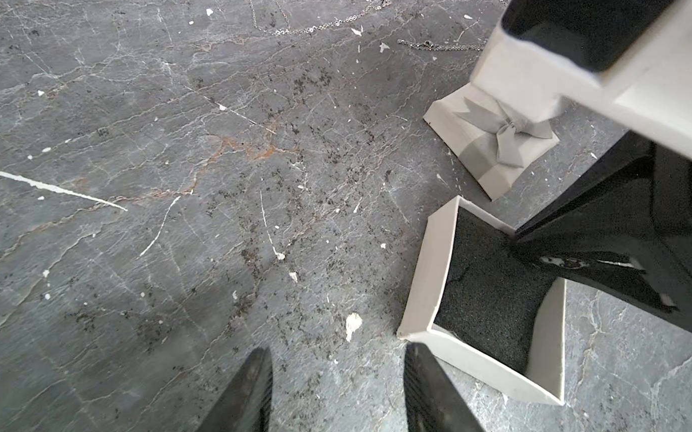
Between the surface at (408, 139) and the surface at (432, 341), how far is it, in centimeters? Answer: 12.5
Less than 30 cm between the lens and the surface at (125, 230)? Answer: Yes
At what distance from the camera does the surface at (42, 329) appear, in centimeters? Answer: 14.4
How long would a straight line from the surface at (228, 235) to the surface at (396, 74) be, in centimeters? Answer: 17.1
Depth to the surface at (396, 74), please. Report lengths in centimeters. Answer: 25.5
